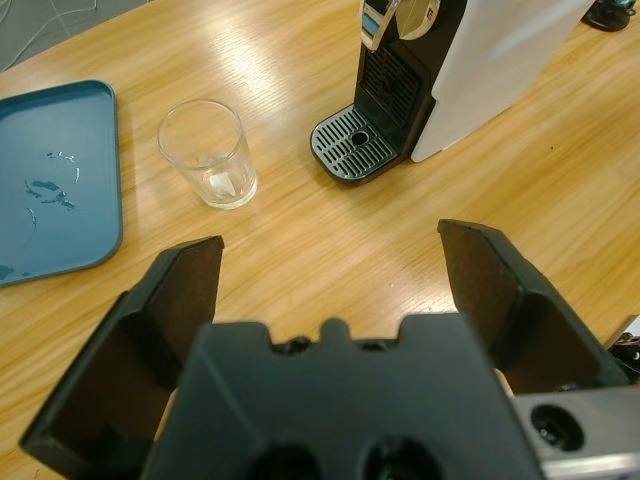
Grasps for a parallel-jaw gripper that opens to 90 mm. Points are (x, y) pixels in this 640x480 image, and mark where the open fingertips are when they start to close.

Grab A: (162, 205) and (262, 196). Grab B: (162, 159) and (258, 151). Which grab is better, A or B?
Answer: B

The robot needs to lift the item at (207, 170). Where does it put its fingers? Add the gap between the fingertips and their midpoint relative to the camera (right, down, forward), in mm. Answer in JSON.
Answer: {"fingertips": [[161, 165], [249, 127]], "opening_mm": 90, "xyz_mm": [-115, -108, 284]}

